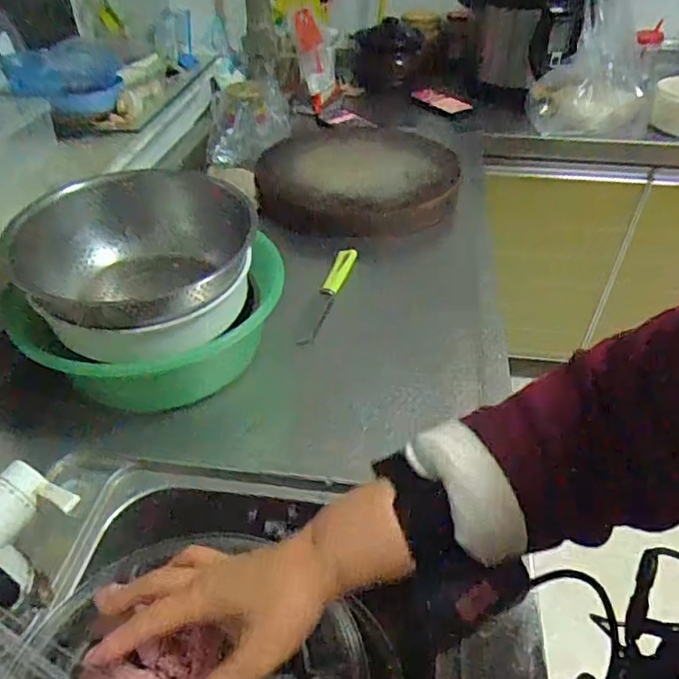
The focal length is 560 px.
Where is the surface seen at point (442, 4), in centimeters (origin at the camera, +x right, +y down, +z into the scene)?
(21.0, -68.0, 113.1)

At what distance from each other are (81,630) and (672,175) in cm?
124.8

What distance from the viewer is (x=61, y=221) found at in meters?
0.576

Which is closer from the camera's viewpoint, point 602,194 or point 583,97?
point 583,97

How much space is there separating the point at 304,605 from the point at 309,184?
64.6 cm

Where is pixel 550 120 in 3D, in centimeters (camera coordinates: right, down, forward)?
(40.4, -42.0, 106.8)

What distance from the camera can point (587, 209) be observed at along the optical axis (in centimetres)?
125.7

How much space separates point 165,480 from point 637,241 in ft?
3.769

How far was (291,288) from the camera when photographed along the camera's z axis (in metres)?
0.698

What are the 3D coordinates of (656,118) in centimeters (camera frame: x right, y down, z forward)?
(60.9, -42.5, 107.1)

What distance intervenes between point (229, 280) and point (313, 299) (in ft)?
0.580

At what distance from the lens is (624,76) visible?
101.0cm

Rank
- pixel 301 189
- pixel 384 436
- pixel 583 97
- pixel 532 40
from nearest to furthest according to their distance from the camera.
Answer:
pixel 384 436
pixel 301 189
pixel 583 97
pixel 532 40

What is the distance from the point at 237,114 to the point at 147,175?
1.746 feet

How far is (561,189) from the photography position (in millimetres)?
1200

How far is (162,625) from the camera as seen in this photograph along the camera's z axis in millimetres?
324

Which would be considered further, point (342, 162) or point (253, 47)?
point (253, 47)

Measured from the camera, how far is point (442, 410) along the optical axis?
582 millimetres

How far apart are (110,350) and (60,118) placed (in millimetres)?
350

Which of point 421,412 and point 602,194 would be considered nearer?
point 421,412

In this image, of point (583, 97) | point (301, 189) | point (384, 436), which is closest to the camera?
point (384, 436)

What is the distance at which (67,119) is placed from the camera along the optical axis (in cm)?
69.8

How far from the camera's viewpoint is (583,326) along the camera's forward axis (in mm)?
1503
